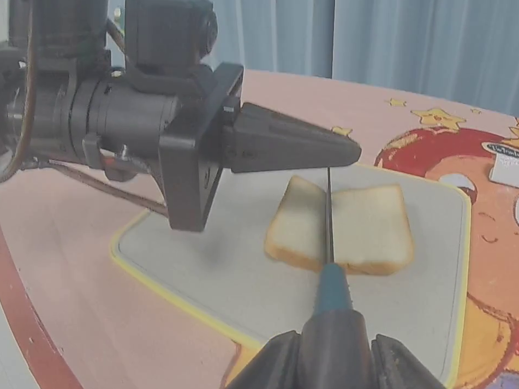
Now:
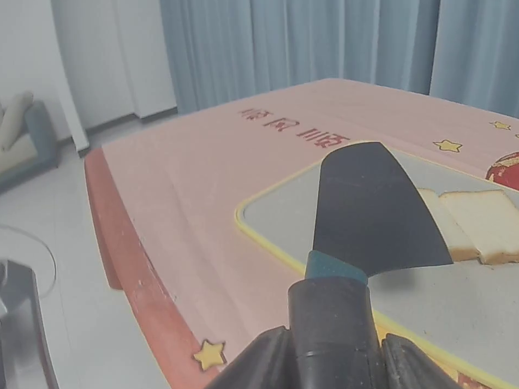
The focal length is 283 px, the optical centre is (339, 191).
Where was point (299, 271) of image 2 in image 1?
[173, 304]
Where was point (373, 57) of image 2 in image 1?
[273, 42]
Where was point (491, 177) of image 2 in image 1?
[381, 163]
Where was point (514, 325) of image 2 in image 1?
[398, 330]
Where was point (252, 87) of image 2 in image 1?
hidden
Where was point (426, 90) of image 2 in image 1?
[327, 74]
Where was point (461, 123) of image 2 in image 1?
[354, 106]
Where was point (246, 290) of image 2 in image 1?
[124, 333]
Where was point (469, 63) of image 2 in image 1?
[369, 40]
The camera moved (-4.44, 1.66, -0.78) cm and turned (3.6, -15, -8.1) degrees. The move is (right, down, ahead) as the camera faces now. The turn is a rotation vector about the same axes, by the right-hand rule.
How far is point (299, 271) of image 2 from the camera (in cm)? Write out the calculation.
Same point in image 1: (173, 304)
Lens distortion: too large to triangulate
Depth ~ 18.3 cm
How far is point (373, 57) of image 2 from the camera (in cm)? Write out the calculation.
Same point in image 1: (273, 42)
Lens distortion: too large to triangulate
Depth ~ 111.5 cm
